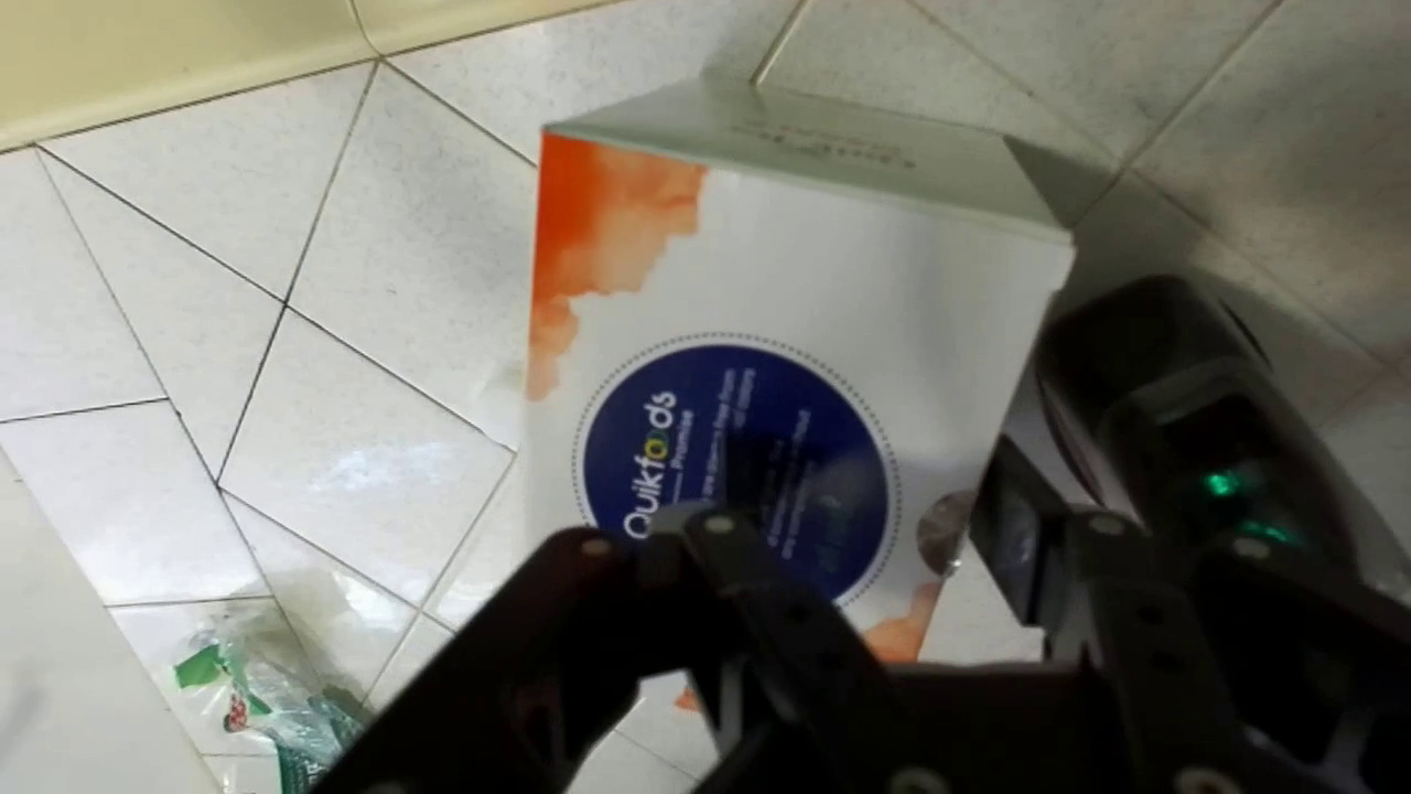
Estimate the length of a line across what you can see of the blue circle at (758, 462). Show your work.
True size ≈ 5.9 cm
Endpoints: (594, 414), (886, 500)
Size in pixels = √((886 − 594)² + (500 − 414)²) = 304 px
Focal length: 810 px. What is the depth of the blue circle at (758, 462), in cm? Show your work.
Depth = focal length × true size / size in pixels = 810 × 5.9 / 304 = 15.7 cm
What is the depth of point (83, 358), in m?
0.35
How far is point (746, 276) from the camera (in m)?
0.14
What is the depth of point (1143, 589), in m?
0.10
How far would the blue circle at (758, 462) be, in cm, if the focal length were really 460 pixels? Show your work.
Depth = focal length × true size / size in pixels = 460 × 5.9 / 304 = 8.9 cm
